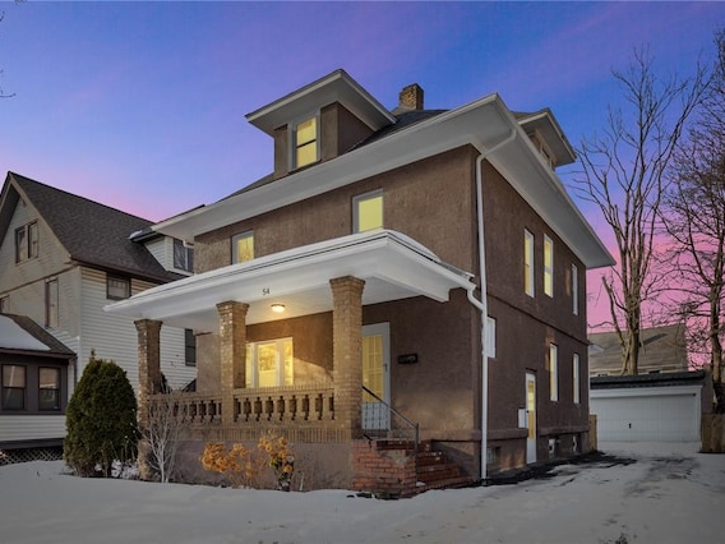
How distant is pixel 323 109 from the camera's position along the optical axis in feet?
47.8

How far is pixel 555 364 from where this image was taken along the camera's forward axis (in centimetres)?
1647

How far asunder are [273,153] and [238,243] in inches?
98.8

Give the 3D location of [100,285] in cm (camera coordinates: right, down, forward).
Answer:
(-903, 46, 2098)

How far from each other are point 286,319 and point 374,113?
5.47 meters

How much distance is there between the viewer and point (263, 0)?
11.3 metres

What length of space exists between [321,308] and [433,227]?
2.81m

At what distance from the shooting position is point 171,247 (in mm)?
23534

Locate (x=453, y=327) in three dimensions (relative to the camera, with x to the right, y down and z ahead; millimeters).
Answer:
(1681, 1022, 11311)

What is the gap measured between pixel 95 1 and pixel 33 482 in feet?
27.1

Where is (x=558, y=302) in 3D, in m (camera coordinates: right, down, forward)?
(5.40, 0.83, 16.94)

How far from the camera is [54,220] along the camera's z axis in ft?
70.5

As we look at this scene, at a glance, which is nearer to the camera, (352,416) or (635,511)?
(635,511)

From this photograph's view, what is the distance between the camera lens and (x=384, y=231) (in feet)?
31.1

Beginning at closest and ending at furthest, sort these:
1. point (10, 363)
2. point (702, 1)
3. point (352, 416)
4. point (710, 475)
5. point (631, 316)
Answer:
point (352, 416)
point (710, 475)
point (702, 1)
point (10, 363)
point (631, 316)

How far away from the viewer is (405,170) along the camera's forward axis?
1254 cm

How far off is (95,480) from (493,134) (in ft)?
31.7

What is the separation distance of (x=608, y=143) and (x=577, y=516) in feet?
90.5

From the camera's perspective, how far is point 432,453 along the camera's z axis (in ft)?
34.6

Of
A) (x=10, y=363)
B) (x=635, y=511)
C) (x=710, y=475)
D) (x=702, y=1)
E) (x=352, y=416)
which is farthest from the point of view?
(x=10, y=363)

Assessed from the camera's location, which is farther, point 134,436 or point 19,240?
point 19,240

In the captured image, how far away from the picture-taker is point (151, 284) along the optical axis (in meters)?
22.7
